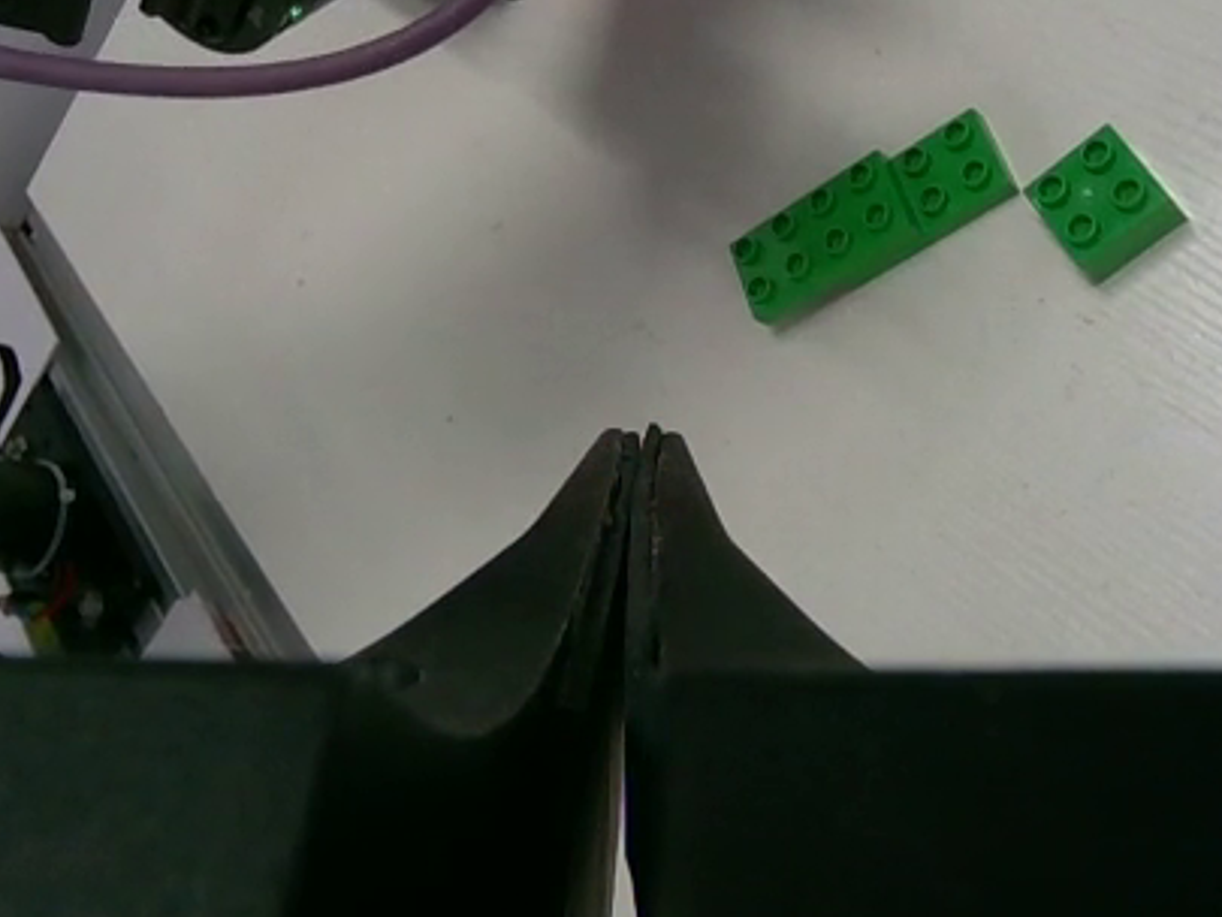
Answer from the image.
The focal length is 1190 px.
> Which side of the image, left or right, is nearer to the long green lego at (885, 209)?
Right.
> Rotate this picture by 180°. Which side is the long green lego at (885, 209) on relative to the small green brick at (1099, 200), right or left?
Right.
